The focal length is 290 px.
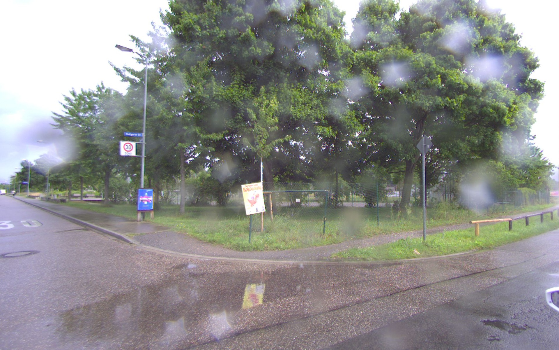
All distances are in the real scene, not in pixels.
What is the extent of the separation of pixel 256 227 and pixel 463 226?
8222 millimetres

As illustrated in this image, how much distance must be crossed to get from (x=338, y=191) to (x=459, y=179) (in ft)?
39.3

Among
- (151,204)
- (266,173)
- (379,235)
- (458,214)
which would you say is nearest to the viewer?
(379,235)

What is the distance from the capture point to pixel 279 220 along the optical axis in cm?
1049

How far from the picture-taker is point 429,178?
1158 inches

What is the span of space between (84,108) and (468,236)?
2809 cm

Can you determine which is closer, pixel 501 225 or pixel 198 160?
pixel 501 225

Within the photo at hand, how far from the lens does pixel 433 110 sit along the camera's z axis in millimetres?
13758

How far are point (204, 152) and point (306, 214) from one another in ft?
23.4

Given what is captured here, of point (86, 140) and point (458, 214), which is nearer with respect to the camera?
point (458, 214)

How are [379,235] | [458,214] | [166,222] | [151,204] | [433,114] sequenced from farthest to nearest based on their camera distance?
[458,214] → [433,114] → [151,204] → [166,222] → [379,235]

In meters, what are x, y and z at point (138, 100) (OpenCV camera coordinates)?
(-6.83, -3.49, 13.66)

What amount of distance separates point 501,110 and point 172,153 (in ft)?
56.8

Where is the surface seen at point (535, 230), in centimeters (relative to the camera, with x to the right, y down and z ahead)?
(973, 195, 1098)

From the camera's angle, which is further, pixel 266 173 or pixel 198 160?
pixel 266 173

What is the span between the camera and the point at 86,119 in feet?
74.6

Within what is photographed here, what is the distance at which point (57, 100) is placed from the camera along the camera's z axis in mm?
23743

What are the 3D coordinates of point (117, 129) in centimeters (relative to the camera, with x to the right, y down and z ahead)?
(-1132, -315, 1976)

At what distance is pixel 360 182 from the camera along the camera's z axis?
1236 inches

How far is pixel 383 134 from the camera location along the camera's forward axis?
14991mm

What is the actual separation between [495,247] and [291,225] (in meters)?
6.25

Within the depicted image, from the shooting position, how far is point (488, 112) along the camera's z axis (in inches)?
512

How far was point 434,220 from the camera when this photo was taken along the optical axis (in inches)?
519
